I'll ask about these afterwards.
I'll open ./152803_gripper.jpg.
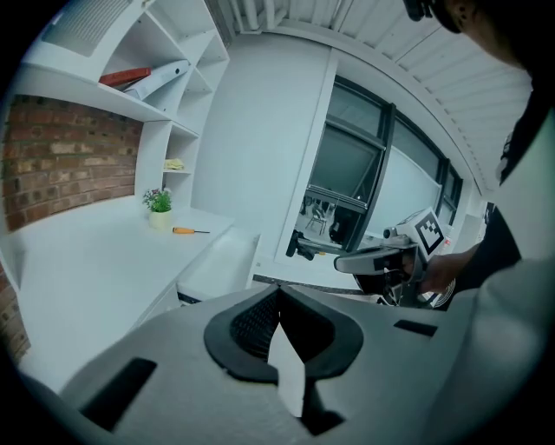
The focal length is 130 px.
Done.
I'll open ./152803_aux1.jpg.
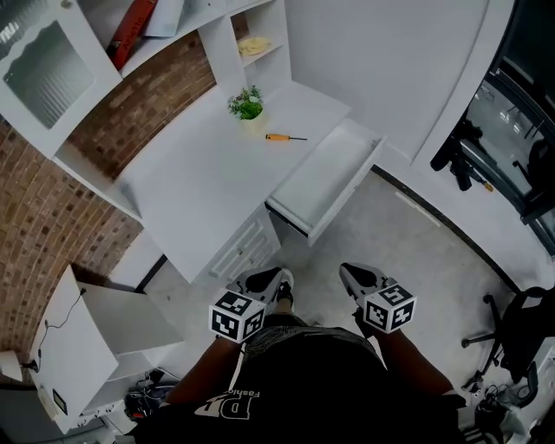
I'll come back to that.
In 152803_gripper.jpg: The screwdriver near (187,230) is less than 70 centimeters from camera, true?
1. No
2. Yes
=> 2. Yes
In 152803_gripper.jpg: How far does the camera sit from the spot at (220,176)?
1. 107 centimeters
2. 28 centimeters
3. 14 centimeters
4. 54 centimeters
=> 1. 107 centimeters
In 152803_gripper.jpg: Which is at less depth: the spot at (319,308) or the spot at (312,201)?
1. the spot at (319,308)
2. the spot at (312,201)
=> 1. the spot at (319,308)
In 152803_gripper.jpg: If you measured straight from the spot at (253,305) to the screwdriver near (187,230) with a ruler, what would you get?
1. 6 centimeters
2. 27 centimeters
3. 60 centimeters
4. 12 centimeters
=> 3. 60 centimeters
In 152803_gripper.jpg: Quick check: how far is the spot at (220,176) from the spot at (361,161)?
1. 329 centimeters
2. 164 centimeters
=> 2. 164 centimeters
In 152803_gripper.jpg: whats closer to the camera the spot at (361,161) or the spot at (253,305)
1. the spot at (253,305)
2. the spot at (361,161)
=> 1. the spot at (253,305)
